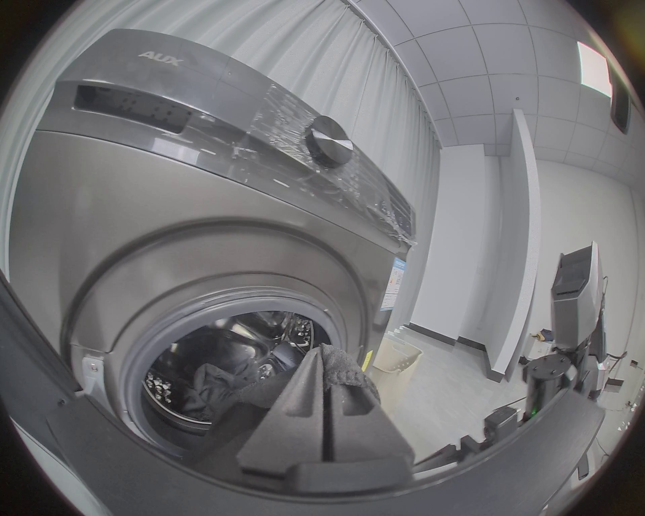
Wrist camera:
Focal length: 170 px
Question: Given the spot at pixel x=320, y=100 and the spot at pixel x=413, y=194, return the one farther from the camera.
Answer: The spot at pixel x=413, y=194

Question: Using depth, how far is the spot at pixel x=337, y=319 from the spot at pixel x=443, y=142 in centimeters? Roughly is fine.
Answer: 326 centimeters

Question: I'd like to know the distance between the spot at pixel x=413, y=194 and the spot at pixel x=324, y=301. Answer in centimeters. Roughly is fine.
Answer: 177 centimeters

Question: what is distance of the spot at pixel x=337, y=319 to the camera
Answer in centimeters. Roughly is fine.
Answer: 26 centimeters

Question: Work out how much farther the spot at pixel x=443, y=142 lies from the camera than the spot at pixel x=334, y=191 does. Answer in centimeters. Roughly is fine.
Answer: 189 centimeters

